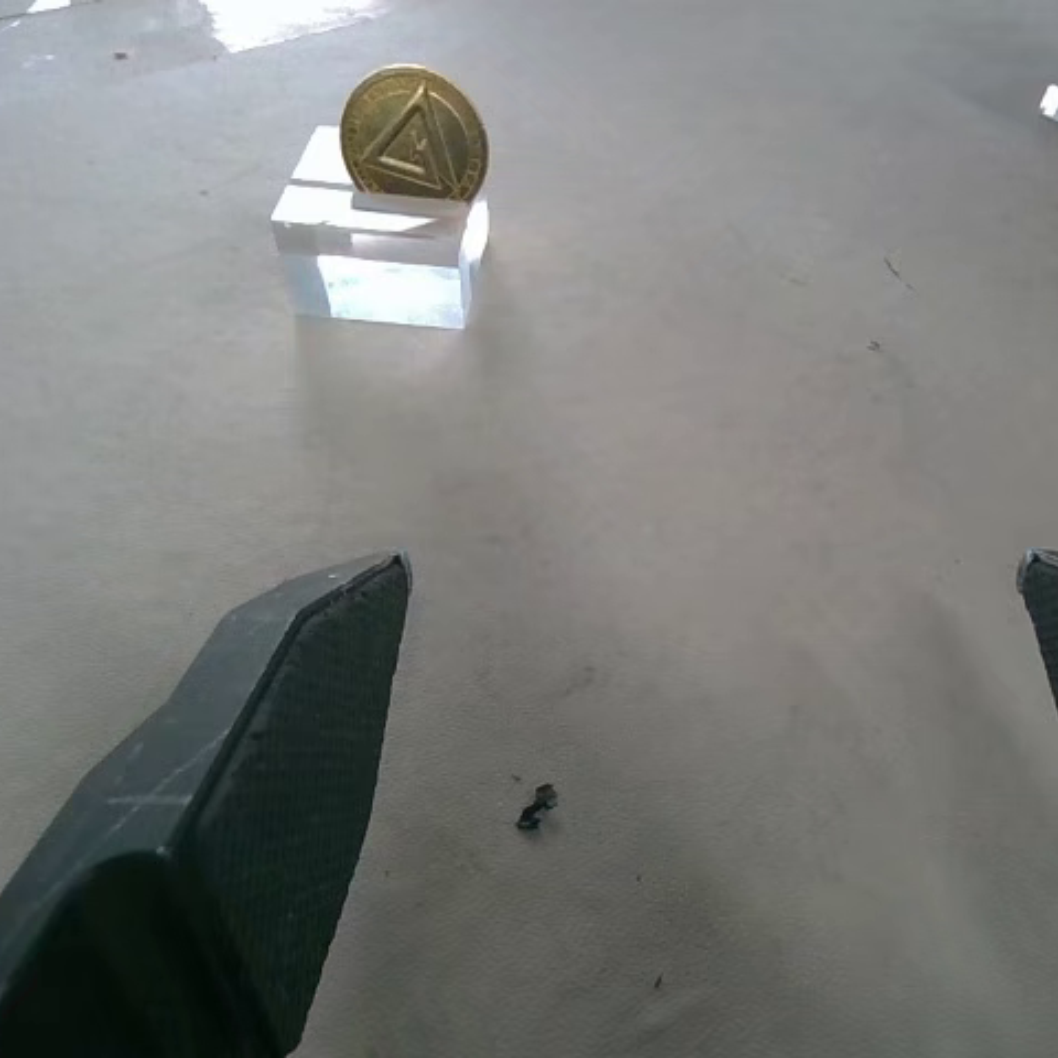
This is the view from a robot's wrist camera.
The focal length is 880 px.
Quick check: width of the gold coins? 25 millimetres
Need depth of the gold coins from the camera. 146 millimetres
